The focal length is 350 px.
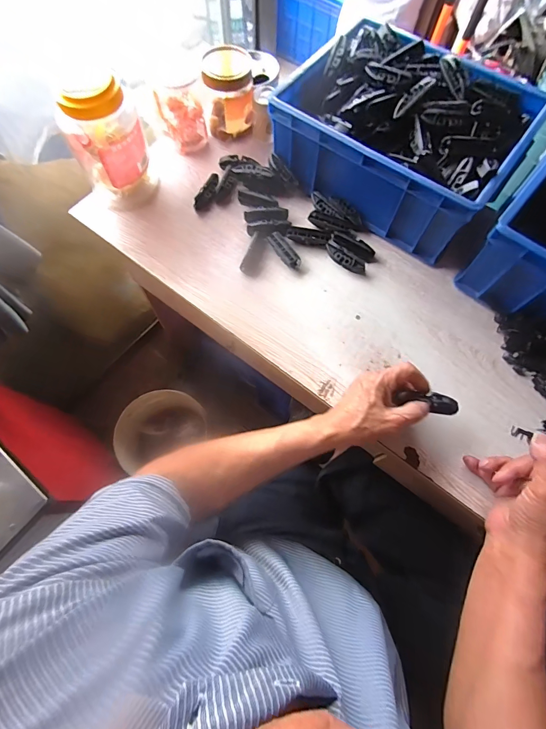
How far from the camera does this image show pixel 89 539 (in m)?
0.278

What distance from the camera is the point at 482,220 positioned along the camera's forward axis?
0.554 metres

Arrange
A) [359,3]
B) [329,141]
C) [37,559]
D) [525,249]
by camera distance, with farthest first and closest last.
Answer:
[359,3]
[329,141]
[525,249]
[37,559]

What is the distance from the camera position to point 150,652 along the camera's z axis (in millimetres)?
210

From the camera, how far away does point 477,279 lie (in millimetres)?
524

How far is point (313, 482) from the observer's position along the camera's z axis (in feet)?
1.966

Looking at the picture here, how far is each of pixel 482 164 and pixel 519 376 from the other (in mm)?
296

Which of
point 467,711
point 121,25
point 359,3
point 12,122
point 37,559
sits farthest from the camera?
point 359,3

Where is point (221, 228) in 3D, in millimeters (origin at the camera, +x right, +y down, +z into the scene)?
(-86, -224, 577)

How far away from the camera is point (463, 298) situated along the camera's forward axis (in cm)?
55.5

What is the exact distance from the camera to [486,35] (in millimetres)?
1406

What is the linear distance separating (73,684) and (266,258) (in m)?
0.512

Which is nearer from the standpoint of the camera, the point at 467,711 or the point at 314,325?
the point at 467,711

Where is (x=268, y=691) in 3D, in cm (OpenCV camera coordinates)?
(-0.3, 18.7, 19.6)

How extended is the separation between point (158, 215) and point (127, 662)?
59.0 centimetres

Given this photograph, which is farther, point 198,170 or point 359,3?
point 359,3

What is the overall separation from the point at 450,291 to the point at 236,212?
373 mm

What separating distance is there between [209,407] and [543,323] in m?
1.014

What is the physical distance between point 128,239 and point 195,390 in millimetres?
780

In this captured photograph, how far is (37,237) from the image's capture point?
2.981 feet

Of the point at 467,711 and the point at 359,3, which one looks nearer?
the point at 467,711

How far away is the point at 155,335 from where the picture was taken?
4.172ft

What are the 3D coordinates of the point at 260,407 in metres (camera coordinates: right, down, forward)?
(-0.045, 0.155, 1.243)
